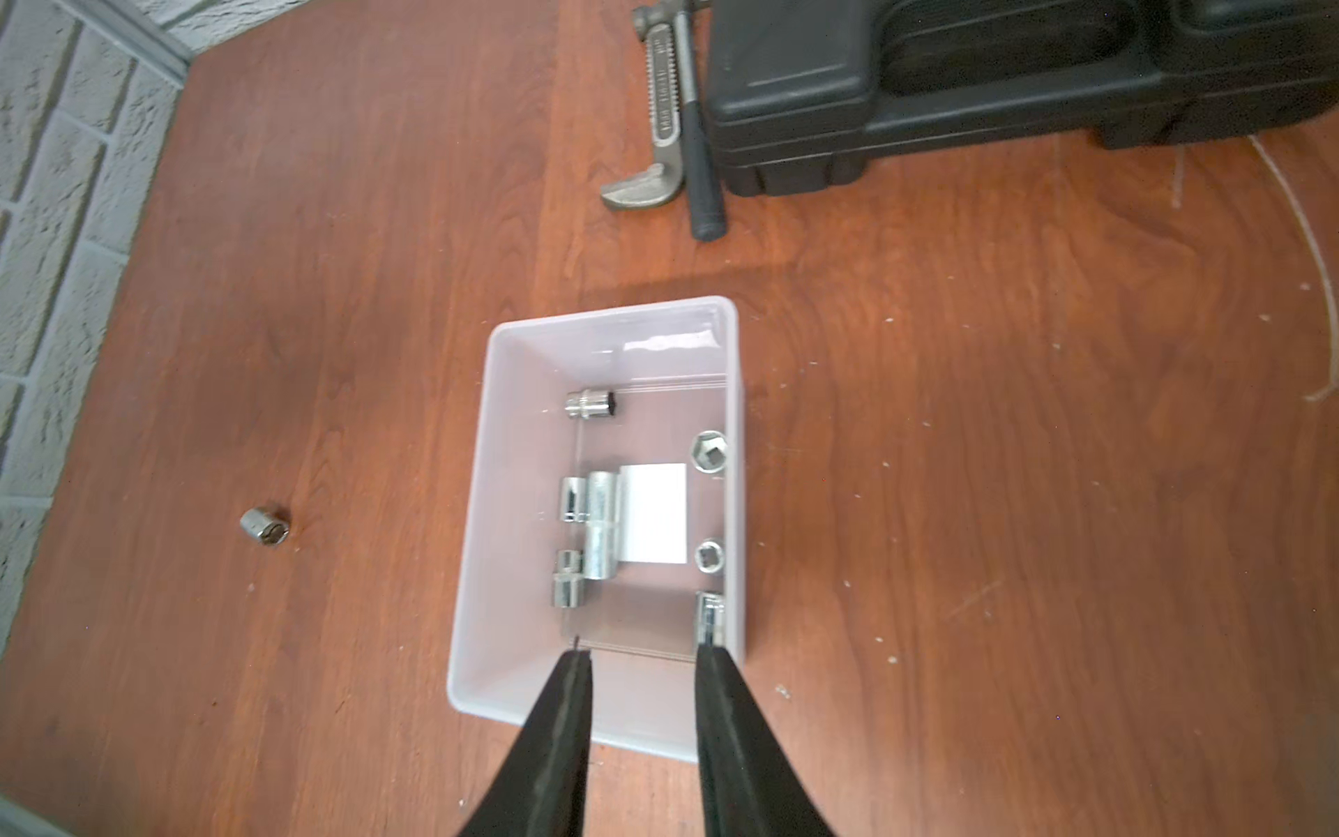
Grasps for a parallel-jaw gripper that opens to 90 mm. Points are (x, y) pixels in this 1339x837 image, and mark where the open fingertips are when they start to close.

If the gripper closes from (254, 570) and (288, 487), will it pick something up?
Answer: Yes

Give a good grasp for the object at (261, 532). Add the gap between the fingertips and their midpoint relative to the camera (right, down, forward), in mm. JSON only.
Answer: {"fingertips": [[255, 544], [290, 502]], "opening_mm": 40, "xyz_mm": [-268, 75, 336]}

